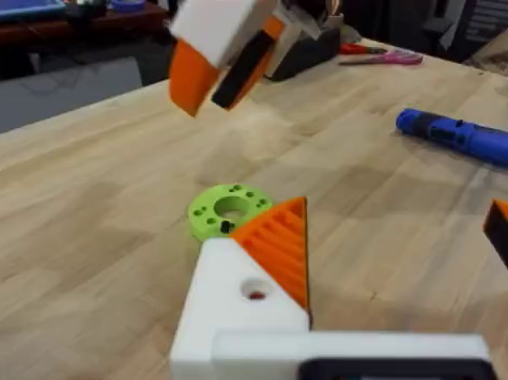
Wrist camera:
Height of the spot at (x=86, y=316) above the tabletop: 0.0 in
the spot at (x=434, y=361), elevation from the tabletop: 8.8 in
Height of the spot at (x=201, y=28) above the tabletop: 8.8 in
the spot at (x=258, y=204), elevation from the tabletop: 0.8 in
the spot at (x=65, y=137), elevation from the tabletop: 0.0 in
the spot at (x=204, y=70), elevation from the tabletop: 7.9 in
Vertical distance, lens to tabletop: 11.3 in
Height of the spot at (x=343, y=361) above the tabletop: 8.7 in
